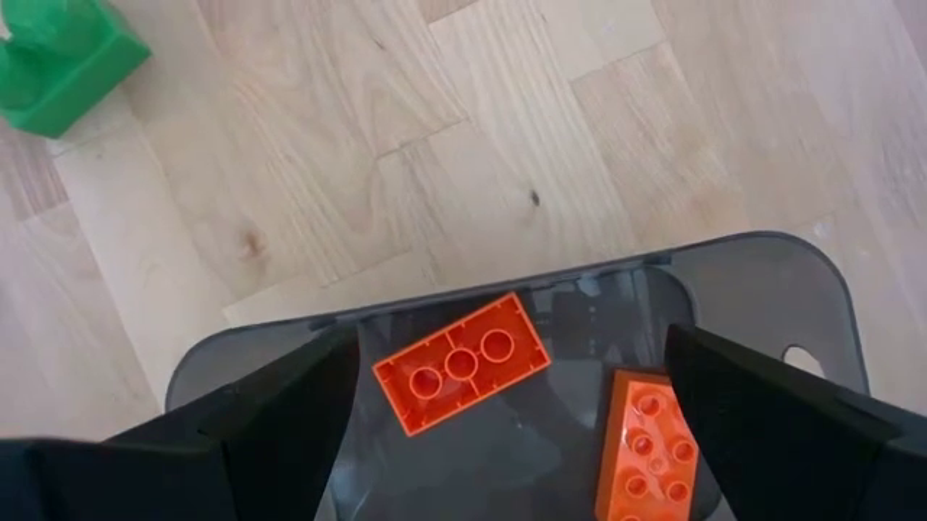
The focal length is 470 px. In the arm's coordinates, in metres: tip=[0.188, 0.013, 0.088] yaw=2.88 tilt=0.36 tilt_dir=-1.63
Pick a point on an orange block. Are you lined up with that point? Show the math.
Orange block: at (484, 353)
Spot straight below the gripper: (507, 312)
Error right in the picture ≈ -0.008 m
Error up in the picture ≈ -0.015 m
Picture right, in the arm's axes = (cos(yaw), sin(yaw)) = (cos(2.88), sin(2.88)) = (-0.966, 0.259)
Picture up, in the arm's axes = (-sin(yaw), cos(yaw)) = (-0.259, -0.966)
Move = error right · picture right + error up · picture up = -0.008 · (-0.966, 0.259) + (-0.015) · (-0.259, -0.966) = (0.012, 0.012) m
Target = tip + move = (0.188, 0.013) + (0.012, 0.012) = (0.200, 0.025) m
Distance to move = √(0.012² + 0.012²) = 0.017 m
Lined up (within 0.02 m)? 0.017 < 0.02, so yes
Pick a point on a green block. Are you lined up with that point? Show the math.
Green block: at (73, 51)
Spot straight below the gripper: (507, 312)
Error right in the picture ≈ -0.178 m
Error up in the picture ≈ 0.104 m
Picture right, in the arm's axes = (cos(yaw), sin(yaw)) = (cos(2.88), sin(2.88)) = (-0.966, 0.259)
Picture up, in the arm's axes = (-sin(yaw), cos(yaw)) = (-0.259, -0.966)
Move = error right · picture right + error up · picture up = -0.178 · (-0.966, 0.259) + 0.104 · (-0.259, -0.966) = (0.145, -0.147) m
Target = tip + move = (0.188, 0.013) + (0.145, -0.147) = (0.333, -0.134) m
Distance to move = √(0.145² + (-0.147)²) = 0.206 m
Lined up (within 0.02 m)? 0.206 ≥ 0.02, so no
